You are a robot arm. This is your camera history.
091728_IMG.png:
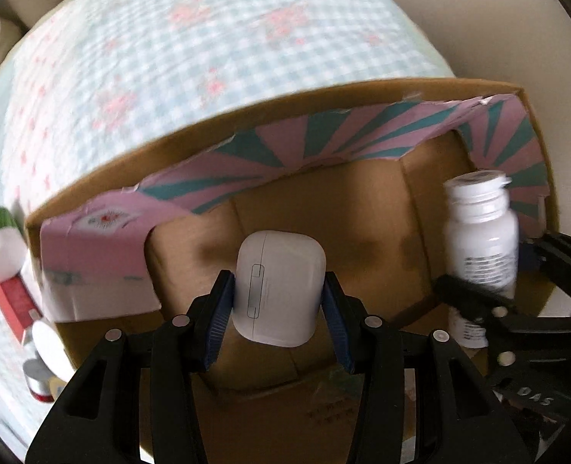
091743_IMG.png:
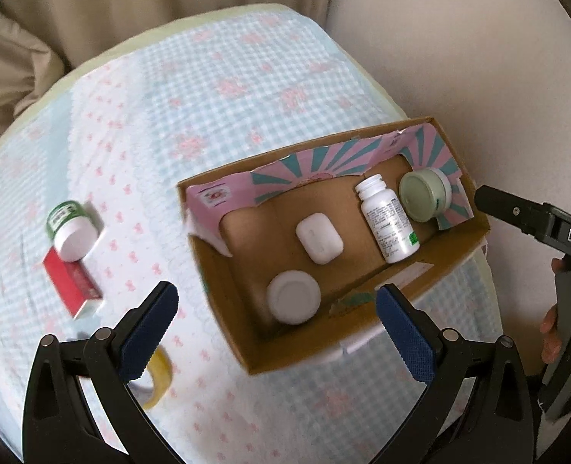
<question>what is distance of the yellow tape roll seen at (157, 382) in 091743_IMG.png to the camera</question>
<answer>0.206 m.</answer>
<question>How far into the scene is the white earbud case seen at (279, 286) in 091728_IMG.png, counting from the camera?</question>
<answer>0.104 m.</answer>
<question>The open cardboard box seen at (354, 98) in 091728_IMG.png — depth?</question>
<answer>0.071 m.</answer>
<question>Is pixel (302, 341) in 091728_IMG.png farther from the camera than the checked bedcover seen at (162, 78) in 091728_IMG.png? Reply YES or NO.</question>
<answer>NO.</answer>
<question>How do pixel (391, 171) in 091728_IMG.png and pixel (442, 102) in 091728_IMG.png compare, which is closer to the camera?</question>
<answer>Pixel (442, 102) in 091728_IMG.png.</answer>
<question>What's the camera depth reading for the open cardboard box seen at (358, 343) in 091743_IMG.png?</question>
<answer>0.185 m.</answer>
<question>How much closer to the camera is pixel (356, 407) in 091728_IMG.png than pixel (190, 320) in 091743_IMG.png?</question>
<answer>0.144 m.</answer>
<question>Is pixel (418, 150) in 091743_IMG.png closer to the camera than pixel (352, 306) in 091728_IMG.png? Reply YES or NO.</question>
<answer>NO.</answer>
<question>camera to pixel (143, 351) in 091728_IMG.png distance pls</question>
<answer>0.064 m.</answer>
